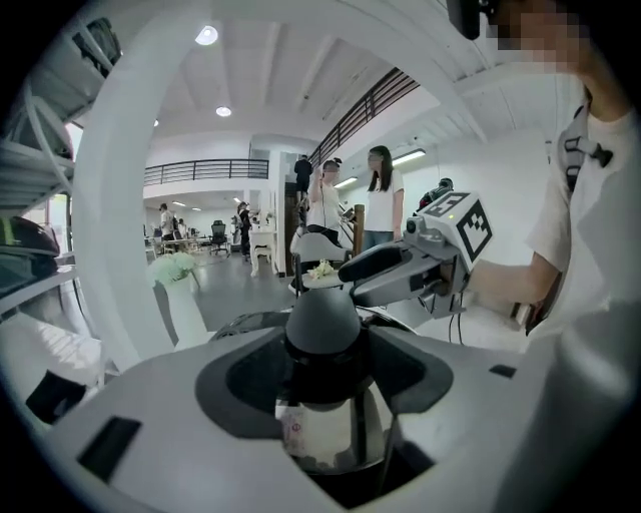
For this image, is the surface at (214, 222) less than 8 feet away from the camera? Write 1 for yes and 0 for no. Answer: 0
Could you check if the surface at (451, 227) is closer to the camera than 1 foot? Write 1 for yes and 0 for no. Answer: 1
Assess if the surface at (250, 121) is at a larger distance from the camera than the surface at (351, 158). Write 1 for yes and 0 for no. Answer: 1
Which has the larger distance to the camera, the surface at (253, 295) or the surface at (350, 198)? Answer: the surface at (350, 198)
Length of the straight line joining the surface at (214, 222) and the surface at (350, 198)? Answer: 15.5 feet
